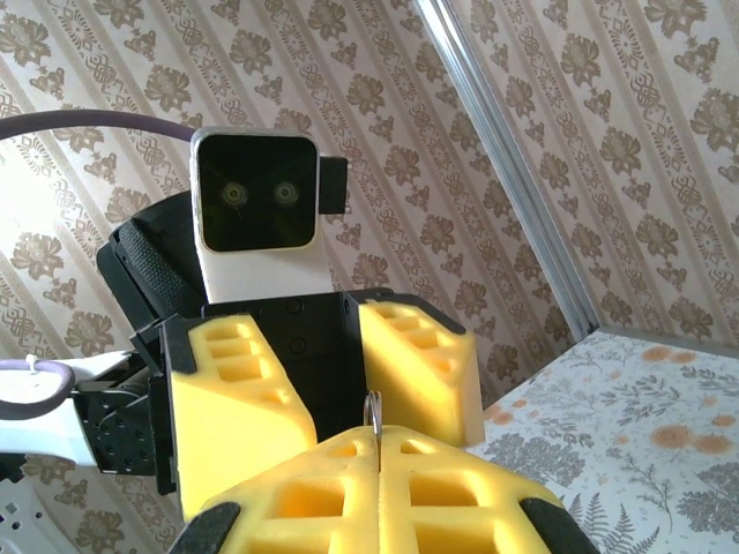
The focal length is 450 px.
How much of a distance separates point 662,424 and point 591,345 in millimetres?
247

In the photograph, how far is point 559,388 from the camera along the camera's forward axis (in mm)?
706

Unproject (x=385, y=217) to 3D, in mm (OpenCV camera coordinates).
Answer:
(21, -103, 786)

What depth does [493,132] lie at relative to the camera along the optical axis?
806 mm

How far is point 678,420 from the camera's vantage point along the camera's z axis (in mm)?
527

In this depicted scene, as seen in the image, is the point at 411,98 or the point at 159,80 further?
the point at 411,98

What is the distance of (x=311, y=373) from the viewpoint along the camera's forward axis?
17.1 cm

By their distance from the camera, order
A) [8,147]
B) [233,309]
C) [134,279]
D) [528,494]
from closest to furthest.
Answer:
1. [528,494]
2. [233,309]
3. [134,279]
4. [8,147]

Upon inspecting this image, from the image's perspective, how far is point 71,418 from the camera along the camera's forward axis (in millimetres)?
258

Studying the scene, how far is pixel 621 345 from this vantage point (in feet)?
2.386

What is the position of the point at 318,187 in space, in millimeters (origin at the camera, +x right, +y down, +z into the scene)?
(-21, -34, 171)

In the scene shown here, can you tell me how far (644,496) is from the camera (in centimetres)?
45.9

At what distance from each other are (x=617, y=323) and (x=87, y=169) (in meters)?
0.924

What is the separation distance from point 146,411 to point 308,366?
123 mm

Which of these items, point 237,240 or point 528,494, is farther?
point 237,240

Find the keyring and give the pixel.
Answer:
(374, 407)

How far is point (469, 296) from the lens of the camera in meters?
0.830

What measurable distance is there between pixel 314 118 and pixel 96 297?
44.2 cm
